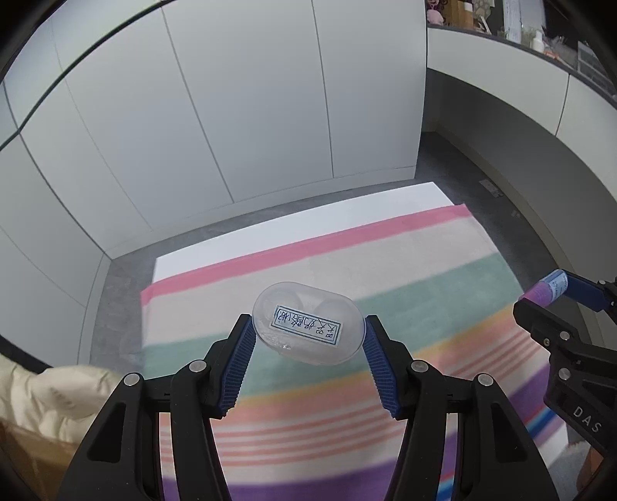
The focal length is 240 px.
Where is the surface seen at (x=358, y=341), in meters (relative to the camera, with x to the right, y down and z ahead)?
(0.025, 0.039, 0.108)

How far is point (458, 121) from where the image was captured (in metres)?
1.15

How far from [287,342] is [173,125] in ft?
3.00

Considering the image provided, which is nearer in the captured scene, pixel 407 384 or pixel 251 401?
pixel 407 384

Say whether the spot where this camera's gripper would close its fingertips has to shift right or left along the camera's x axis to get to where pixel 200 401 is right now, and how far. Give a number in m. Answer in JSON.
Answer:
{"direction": "left", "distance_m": 0.033}

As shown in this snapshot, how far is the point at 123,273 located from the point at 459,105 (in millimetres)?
2281

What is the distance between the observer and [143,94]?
526mm

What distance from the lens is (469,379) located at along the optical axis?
0.20m

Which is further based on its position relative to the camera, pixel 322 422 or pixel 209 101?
pixel 209 101

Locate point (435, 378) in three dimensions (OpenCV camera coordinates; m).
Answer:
(0.043, 0.039, 0.064)

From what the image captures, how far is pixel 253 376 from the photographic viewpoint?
24.1cm

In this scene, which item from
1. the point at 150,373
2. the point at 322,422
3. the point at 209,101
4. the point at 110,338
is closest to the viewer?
the point at 322,422

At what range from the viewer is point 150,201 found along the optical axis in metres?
0.89

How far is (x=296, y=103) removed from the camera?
72.2 cm

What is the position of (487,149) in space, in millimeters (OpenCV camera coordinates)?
(1093, -674, 1009)

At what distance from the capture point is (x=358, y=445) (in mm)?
183

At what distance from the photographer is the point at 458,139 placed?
1.22 meters

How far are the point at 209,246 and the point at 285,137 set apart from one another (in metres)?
0.65

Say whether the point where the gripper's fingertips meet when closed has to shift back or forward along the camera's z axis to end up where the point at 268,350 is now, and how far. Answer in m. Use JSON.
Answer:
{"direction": "forward", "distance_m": 0.128}

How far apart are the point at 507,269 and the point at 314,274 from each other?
30.2 centimetres

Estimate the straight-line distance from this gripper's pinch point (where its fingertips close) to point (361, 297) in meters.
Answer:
0.17

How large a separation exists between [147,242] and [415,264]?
1.28 metres

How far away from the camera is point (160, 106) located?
0.59 metres

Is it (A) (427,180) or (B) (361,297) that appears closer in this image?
(B) (361,297)

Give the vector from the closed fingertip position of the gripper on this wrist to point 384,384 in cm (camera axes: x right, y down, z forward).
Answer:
(2.9, 1.1, -5.5)

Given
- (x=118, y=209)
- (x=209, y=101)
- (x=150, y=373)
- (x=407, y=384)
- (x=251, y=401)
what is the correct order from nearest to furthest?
1. (x=407, y=384)
2. (x=251, y=401)
3. (x=150, y=373)
4. (x=209, y=101)
5. (x=118, y=209)

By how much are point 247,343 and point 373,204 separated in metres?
0.33
